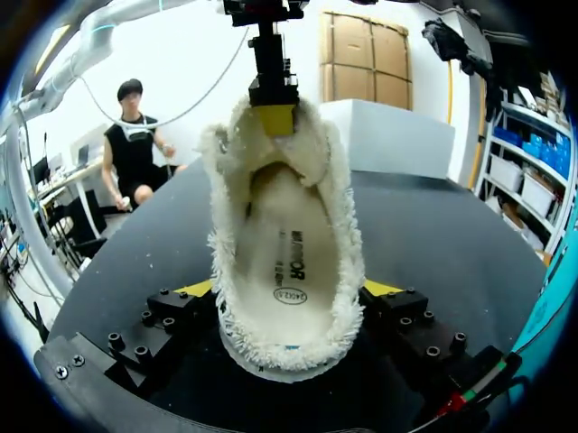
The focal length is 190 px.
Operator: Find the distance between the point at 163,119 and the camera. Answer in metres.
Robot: 1.319 metres.
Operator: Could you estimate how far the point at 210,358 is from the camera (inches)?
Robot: Estimated at 3.1 inches.
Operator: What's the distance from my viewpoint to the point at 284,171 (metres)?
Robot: Depth: 0.153 metres.
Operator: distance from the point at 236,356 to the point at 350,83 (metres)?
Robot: 1.573 metres or so.
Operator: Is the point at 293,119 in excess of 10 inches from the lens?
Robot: No.
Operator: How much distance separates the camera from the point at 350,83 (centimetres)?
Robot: I'd estimate 113.5 centimetres.
